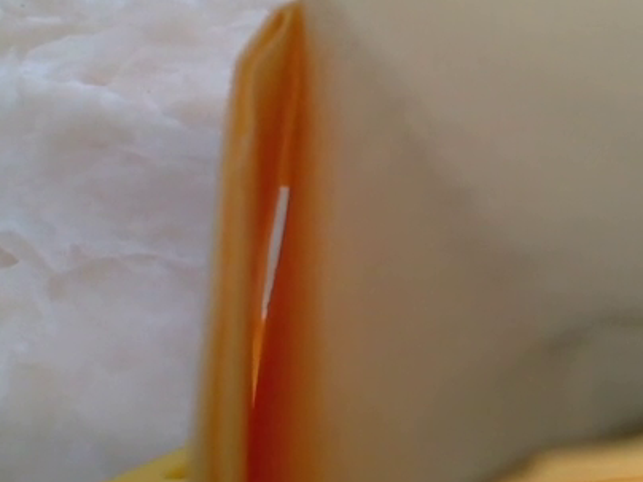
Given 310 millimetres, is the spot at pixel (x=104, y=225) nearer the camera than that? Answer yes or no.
yes
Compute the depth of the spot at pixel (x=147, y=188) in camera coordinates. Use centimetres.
The camera is 20.3 centimetres from the spot at pixel (x=147, y=188).
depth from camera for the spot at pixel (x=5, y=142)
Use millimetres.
The spot at pixel (x=5, y=142) sits about 201 millimetres away.
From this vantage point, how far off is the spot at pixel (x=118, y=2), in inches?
9.8 inches.
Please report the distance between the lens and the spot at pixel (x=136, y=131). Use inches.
Somewhere near 8.5 inches.
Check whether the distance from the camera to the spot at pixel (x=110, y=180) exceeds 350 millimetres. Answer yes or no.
no
